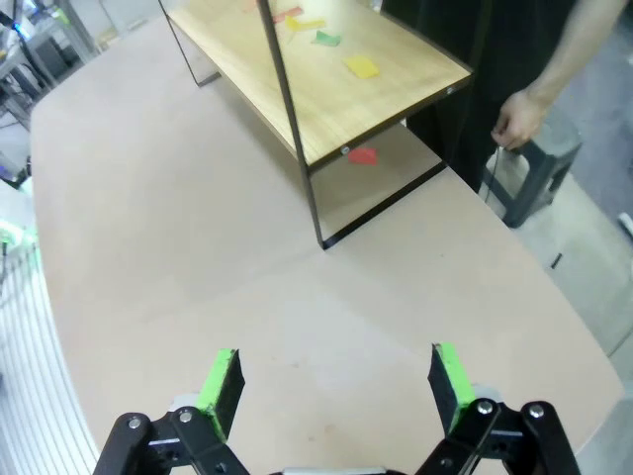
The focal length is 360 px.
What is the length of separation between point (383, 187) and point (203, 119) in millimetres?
334

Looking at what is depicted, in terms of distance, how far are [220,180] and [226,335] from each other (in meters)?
0.223

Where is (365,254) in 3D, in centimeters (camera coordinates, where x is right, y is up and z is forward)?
(6.3, -0.7, 40.4)

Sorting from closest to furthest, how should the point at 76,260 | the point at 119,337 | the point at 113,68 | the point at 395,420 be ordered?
1. the point at 395,420
2. the point at 119,337
3. the point at 76,260
4. the point at 113,68

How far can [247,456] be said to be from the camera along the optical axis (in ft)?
1.117

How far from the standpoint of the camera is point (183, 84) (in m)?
0.629

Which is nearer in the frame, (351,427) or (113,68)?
(351,427)

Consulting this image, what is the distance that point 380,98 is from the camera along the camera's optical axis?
0.921 ft

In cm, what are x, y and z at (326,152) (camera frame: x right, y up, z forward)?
(1.3, 7.6, 27.7)

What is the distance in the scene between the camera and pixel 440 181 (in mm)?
420

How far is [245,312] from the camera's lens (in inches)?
16.11

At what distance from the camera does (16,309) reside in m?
0.685

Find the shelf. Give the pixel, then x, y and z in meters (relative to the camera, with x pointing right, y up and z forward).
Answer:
[326, 83], at (0.015, 0.149, 0.303)

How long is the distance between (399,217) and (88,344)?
0.461 meters

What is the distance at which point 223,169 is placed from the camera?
50.7cm

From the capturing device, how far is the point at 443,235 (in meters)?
0.391

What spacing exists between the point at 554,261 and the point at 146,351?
129.9 centimetres

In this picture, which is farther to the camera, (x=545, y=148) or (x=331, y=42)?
(x=545, y=148)
